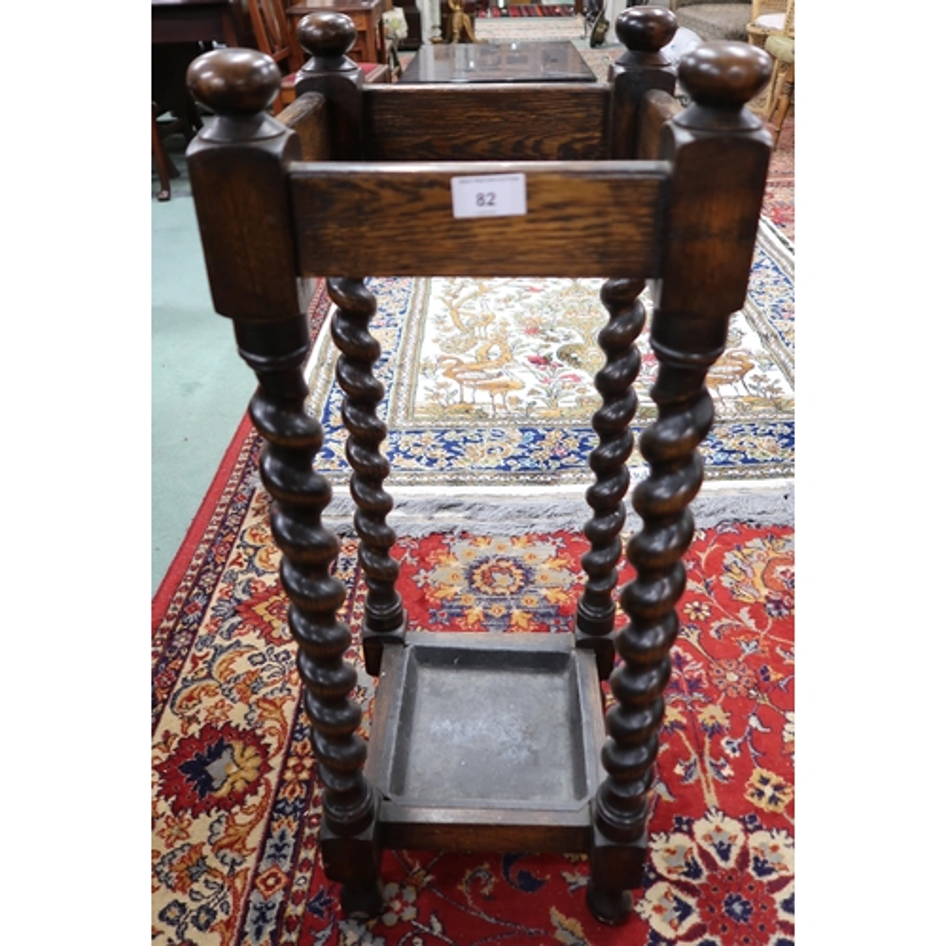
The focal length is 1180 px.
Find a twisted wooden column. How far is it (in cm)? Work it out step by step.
Pixel: (680, 426)
Endpoints: (604, 918), (733, 48)
Apparent size = √((733 − 604)² + (918 − 48)²) = 880 px
True size ≈ 66.6 cm
Distance = focal length × true size ÷ apparent size = 1180 × 66.6 ÷ 880 = 89.3 cm
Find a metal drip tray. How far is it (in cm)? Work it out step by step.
Pixel: (487, 740)
Endpoints: (371, 736), (602, 742)
Apparent size = √((602 − 371)² + (742 − 736)²) = 231 px
True size ≈ 23.3 cm
Distance = focal length × true size ÷ apparent size = 1180 × 23.3 ÷ 231 = 119.0 cm
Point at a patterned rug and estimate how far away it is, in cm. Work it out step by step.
Pixel: (540, 381)
Endpoints: (313, 388), (793, 373)
Apparent size = √((793 − 313)² + (388 − 373)²) = 480 px
True size ≈ 75.5 cm
Distance = focal length × true size ÷ apparent size = 1180 × 75.5 ÷ 480 = 185.6 cm
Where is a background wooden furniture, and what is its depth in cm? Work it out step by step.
Pixel: (498, 63)
Endpoints: (405, 69), (587, 63)
Apparent size = √((587 − 405)² + (69 − 63)²) = 182 px
True size ≈ 45.6 cm
Distance = focal length × true size ÷ apparent size = 1180 × 45.6 ÷ 182 = 295.6 cm
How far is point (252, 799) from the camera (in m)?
1.210
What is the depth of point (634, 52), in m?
1.036
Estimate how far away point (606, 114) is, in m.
1.063
